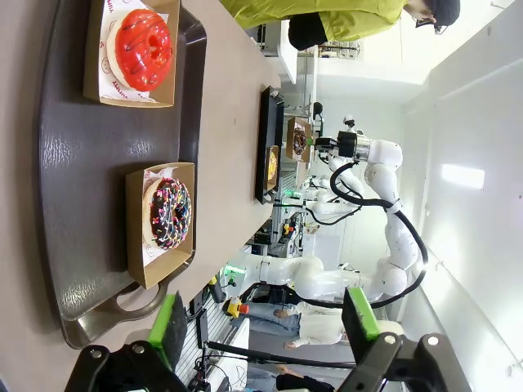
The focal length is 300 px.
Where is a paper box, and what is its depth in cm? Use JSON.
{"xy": [270, 183], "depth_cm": 102.6}
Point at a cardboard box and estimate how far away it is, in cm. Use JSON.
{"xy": [145, 273], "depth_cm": 34.4}
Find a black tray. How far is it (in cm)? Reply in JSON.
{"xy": [93, 142], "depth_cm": 26.1}
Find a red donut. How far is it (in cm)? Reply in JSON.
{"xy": [139, 40], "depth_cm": 24.4}
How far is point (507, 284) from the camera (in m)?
1.549
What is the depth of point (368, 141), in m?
0.961
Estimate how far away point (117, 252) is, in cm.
31.5
